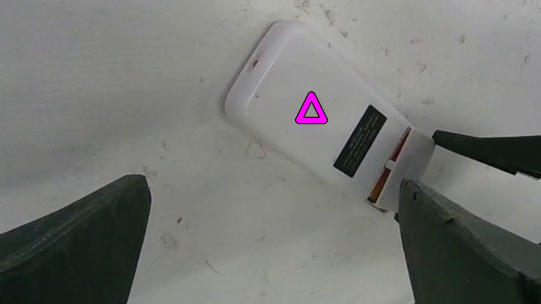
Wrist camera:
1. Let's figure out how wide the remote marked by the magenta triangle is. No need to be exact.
2 in
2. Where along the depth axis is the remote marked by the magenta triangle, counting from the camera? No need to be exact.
9 in
